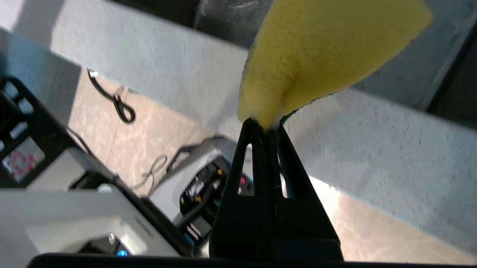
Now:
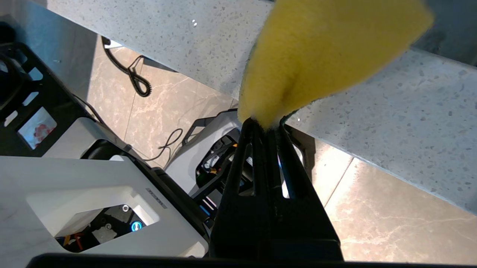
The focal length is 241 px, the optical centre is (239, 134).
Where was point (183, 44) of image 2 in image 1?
[173, 84]
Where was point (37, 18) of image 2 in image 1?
[21, 45]
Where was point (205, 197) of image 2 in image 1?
[189, 224]
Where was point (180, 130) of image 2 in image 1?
[164, 157]
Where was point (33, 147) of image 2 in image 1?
[17, 177]
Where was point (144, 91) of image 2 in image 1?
[128, 117]
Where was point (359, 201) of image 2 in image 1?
[341, 225]
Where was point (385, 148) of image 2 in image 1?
[352, 177]
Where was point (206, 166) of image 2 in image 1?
[191, 193]
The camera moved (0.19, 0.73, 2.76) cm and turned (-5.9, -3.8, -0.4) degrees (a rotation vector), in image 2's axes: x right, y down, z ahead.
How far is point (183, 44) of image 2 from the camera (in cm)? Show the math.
Match in image 1: (173, 84)
Lens distortion: small
Corrected for the turn = (173, 84) rotated by (5.9, 3.8, 0.4) degrees = (189, 58)
Parallax in y = 58 - 44 = 14 px
Pixels from centre = 58 - 134 = -76 px
Depth = (focal length * move down - pixels from centre * move ahead) / parallax = (241 * 0.73 - (-76) * 2.76) / 14 = (175.93 - (-209.76)) / 14 = 385.69 / 14 = 27.5 cm
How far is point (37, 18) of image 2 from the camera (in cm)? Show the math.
Match in image 1: (21, 45)
Lens distortion: small
Corrected for the turn = (21, 45) rotated by (5.9, 3.8, 0.4) degrees = (41, 20)
Parallax in x = 41 - 37 = 4 px, too small to triangulate
Depth by eye ≈ 170.4 cm
